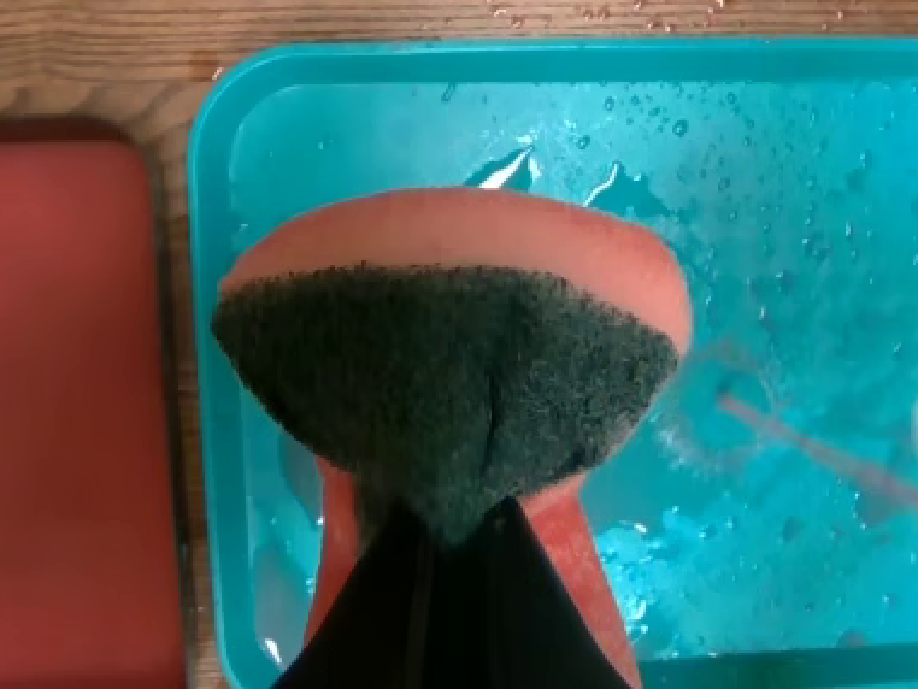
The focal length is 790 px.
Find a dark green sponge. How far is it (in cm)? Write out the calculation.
Pixel: (461, 379)
Endpoints: (359, 489), (486, 268)
Size in the image = sqrt((486 - 359)**2 + (489 - 268)**2) = 255 px
True size ~ 2.8 cm
Depth = focal length * true size / size in the image = 790 * 2.8 / 255 = 8.7 cm
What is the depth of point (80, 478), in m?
0.338
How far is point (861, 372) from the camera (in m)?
0.363
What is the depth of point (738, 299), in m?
0.356
